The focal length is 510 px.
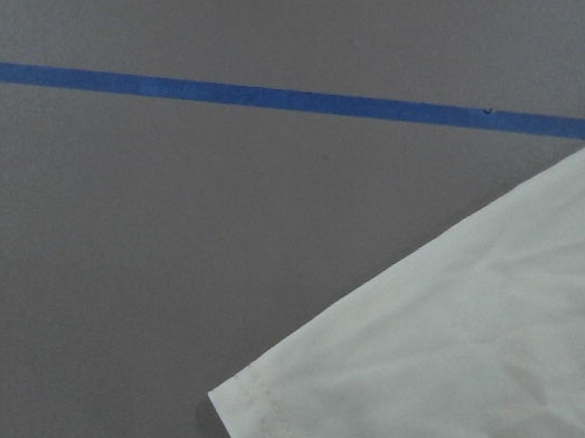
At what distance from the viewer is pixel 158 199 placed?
0.208 meters

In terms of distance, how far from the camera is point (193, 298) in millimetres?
195

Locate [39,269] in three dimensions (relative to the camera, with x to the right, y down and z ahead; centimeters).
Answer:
(-9.9, 2.0, 19.7)

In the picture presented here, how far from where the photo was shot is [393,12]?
242 millimetres

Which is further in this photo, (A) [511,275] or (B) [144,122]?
(B) [144,122]

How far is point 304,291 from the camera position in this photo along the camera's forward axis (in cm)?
19.7

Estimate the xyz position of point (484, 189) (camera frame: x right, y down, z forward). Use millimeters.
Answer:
(79, -12, 214)

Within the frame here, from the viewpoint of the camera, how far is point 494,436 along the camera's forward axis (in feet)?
0.586

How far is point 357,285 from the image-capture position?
199 millimetres

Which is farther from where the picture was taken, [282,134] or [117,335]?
[282,134]

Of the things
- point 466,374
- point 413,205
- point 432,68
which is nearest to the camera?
point 466,374

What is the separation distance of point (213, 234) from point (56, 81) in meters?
0.101

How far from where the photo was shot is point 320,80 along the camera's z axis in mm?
229

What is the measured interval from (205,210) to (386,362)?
9.1 centimetres

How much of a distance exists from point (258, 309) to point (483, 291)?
0.086 m

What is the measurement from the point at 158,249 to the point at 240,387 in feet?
0.206

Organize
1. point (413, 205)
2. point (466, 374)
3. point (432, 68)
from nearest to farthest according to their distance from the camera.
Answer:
point (466, 374) < point (413, 205) < point (432, 68)

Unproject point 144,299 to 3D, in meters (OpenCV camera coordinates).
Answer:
(-0.057, 0.031, 0.194)

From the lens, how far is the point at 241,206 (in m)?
0.208

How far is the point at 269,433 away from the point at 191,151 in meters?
0.116

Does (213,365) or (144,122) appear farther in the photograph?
(144,122)

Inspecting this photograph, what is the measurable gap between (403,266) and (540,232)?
0.185ft

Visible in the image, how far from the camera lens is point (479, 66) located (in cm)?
23.4
